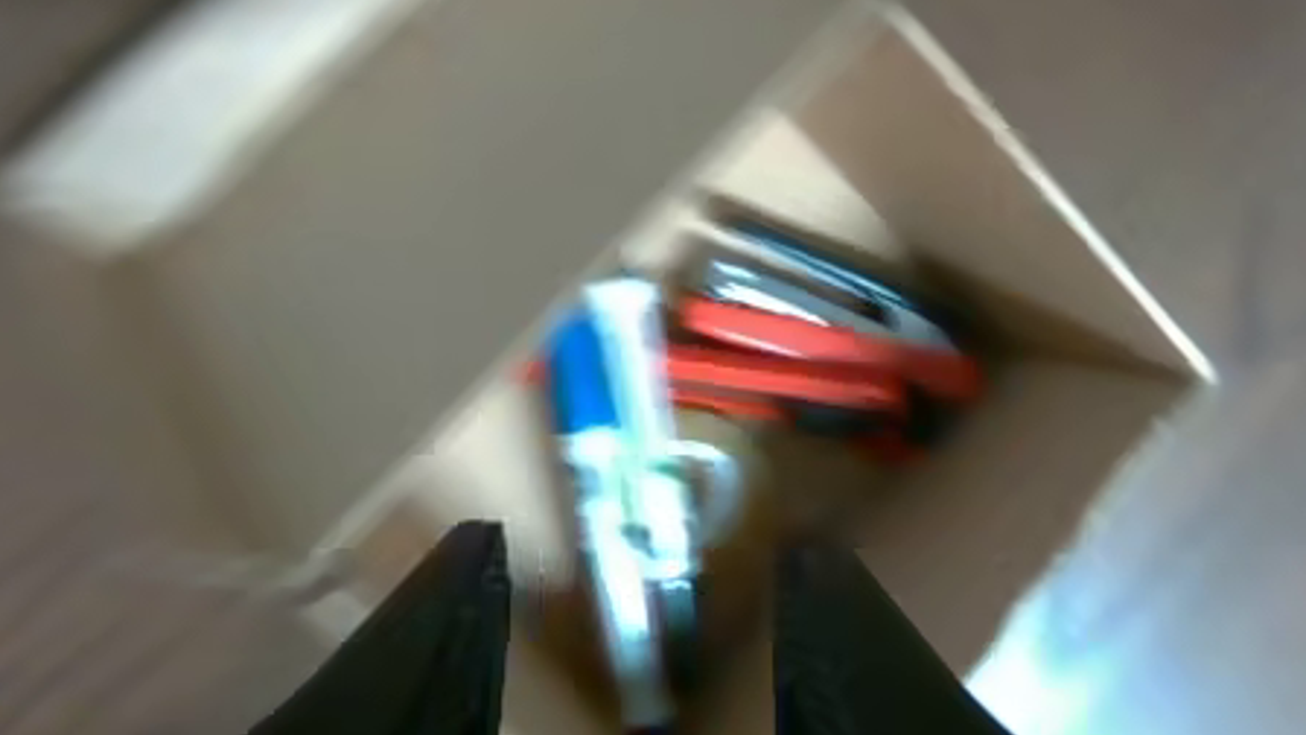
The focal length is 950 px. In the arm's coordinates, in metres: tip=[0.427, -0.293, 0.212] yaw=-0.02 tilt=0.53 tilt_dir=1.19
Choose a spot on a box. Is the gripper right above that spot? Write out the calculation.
Box: pixel (552, 42)
Spot straight below the gripper: (488, 359)
Gap right in the image ≈ 0.013 m
Gap up in the image ≈ 0.093 m
Image right, in the arm's axes = (cos(yaw), sin(yaw)) = (cos(-0.02), sin(-0.02)) = (1.000, -0.020)
Image up, in the arm's axes = (-sin(yaw), cos(yaw)) = (0.020, 1.000)
Move = gap right × image right + gap up × image up = 0.013 × (1.000, -0.020) + 0.093 × (0.020, 1.000) = (0.015, 0.093) m
Target = tip + move = (0.427, -0.293) + (0.015, 0.093) = (0.442, -0.200) m
Length of the move = √(0.015² + 0.093²) = 0.094 m
Lined up (within 0.02 m)? 0.094 ≥ 0.02, so no
